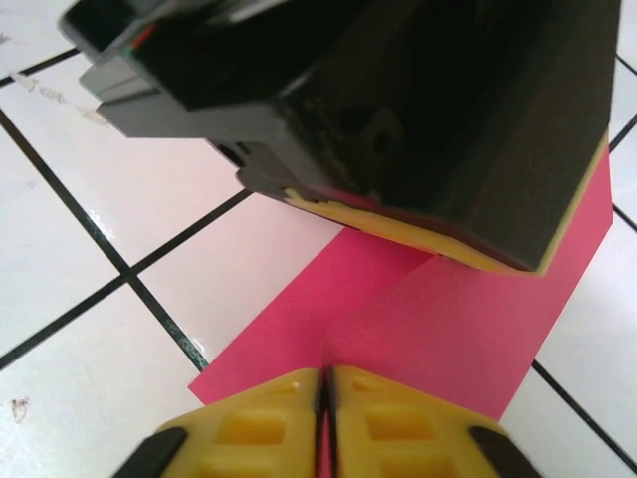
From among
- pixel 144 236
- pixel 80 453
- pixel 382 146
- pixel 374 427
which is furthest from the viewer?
pixel 144 236

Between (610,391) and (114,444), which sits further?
(610,391)

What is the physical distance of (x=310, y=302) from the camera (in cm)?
15.3

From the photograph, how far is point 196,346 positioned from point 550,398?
14.4cm

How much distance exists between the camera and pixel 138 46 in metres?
0.044

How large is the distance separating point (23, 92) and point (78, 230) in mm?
68

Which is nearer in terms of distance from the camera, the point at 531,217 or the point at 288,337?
the point at 531,217

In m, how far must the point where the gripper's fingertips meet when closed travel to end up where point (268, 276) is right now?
0.070

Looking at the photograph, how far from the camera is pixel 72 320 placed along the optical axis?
0.136 meters

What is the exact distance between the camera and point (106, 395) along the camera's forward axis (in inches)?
5.15

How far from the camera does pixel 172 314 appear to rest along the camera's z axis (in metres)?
0.144

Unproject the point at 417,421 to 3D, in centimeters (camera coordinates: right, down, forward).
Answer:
(1.8, 3.2, 7.0)

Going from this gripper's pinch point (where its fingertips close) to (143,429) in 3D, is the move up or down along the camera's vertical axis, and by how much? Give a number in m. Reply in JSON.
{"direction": "down", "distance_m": 0.028}

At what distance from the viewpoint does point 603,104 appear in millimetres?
69

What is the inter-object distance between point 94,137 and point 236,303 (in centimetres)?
9.1

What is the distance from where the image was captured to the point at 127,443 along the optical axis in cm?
12.7

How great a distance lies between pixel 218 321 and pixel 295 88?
12.4 cm

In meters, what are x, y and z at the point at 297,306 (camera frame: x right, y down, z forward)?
(-0.008, 0.024, 0.152)

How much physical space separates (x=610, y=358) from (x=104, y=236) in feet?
0.719

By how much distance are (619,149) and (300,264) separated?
19.6 centimetres

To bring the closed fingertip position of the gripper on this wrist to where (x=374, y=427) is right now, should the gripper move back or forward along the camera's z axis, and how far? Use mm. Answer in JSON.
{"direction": "back", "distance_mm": 24}

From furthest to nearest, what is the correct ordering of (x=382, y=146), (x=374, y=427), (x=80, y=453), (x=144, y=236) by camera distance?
(x=144, y=236) → (x=80, y=453) → (x=374, y=427) → (x=382, y=146)

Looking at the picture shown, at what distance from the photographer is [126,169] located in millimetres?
159

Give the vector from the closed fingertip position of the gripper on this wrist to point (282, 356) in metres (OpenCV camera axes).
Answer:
(-0.015, 0.007, 0.051)

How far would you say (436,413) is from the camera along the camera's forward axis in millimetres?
67

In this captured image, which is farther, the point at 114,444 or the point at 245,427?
the point at 114,444

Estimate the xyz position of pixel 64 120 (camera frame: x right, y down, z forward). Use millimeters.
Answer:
(-105, -51, 161)
